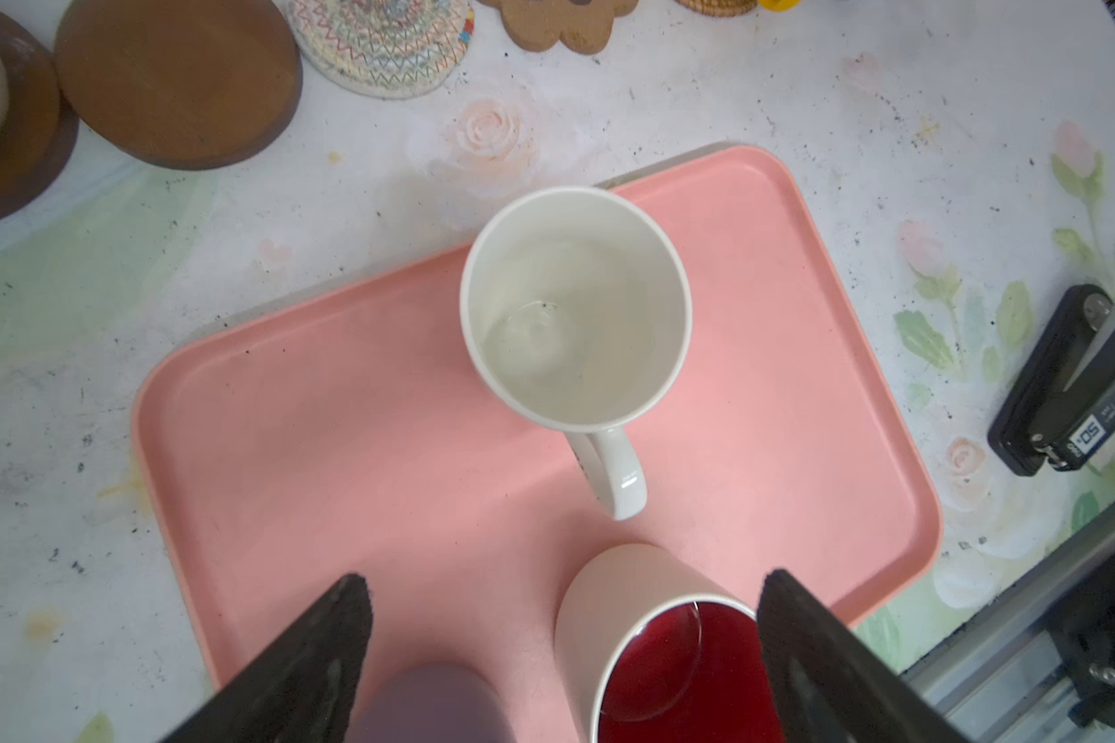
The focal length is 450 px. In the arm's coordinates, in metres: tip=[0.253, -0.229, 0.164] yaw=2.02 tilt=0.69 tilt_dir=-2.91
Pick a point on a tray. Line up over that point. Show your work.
Tray: pixel (332, 451)
Spot straight below the gripper: (513, 509)
Gap right in the image ≈ -0.091 m
Gap up in the image ≈ 0.028 m
Image right, in the arm's axes = (cos(yaw), sin(yaw)) = (cos(2.02), sin(2.02)) = (-0.434, 0.901)
Image up, in the arm's axes = (-sin(yaw), cos(yaw)) = (-0.901, -0.434)
Move = gap right × image right + gap up × image up = -0.091 × (-0.434, 0.901) + 0.028 × (-0.901, -0.434) = (0.014, -0.094) m
New position = tip + move = (0.253, -0.229) + (0.014, -0.094) = (0.267, -0.323) m
Length of the move = √(0.014² + (-0.094)²) = 0.095 m
Lined up before moving (within 0.02 m)? 0.095 ≥ 0.02, so no
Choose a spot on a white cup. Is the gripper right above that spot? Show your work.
White cup: pixel (590, 259)
Spot straight below the gripper: (513, 509)
Gap right in the image ≈ 0.027 m
Gap up in the image ≈ 0.106 m
Image right, in the arm's axes = (cos(yaw), sin(yaw)) = (cos(2.02), sin(2.02)) = (-0.434, 0.901)
Image up, in the arm's axes = (-sin(yaw), cos(yaw)) = (-0.901, -0.434)
Move = gap right × image right + gap up × image up = 0.027 × (-0.434, 0.901) + 0.106 × (-0.901, -0.434) = (-0.107, -0.022) m
New position = tip + move = (0.253, -0.229) + (-0.107, -0.022) = (0.146, -0.251) m
Length of the move = √((-0.107)² + (-0.022)²) = 0.109 m
Lined up (within 0.02 m)? 0.109 ≥ 0.02, so no
